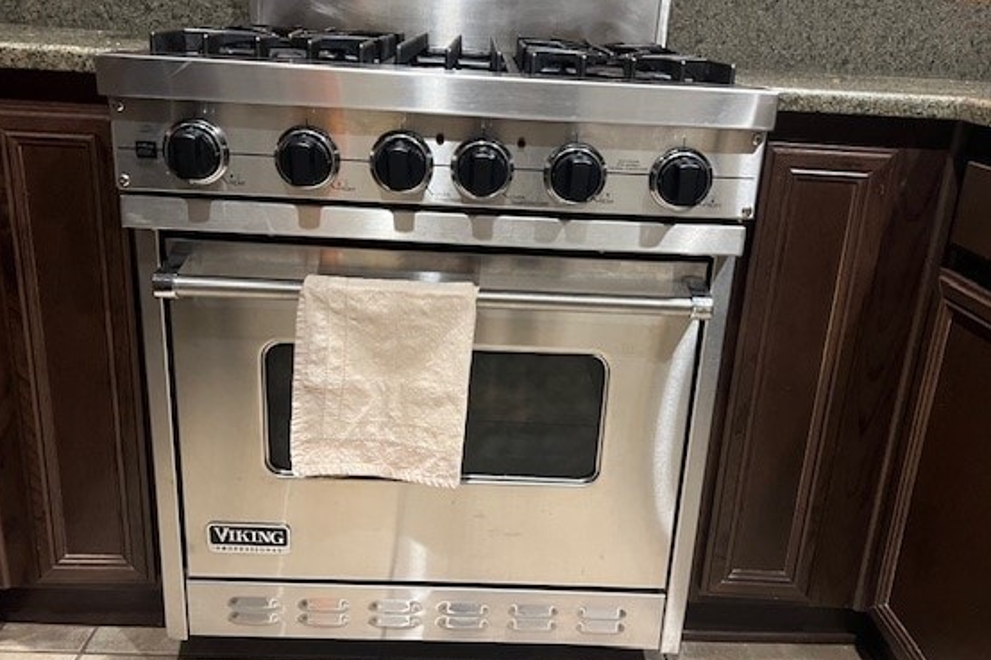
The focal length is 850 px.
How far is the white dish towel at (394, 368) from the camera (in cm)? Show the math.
Endpoints: (383, 279), (383, 480)
Physical span ~ 25.5 cm
Apparent span = 480 - 279 = 201 px
Depth = focal length * physical span / apparent span = 850 * 25.5 / 201 = 107.8 cm
